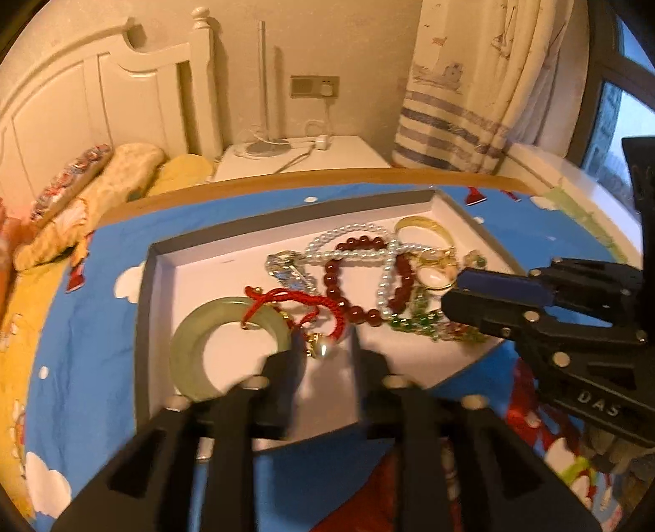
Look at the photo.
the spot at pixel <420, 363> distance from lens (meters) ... 0.153
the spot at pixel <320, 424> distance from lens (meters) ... 0.126
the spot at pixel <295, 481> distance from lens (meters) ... 0.101
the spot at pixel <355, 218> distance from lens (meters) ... 0.243
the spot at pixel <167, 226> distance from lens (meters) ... 0.238
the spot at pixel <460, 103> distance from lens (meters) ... 0.562
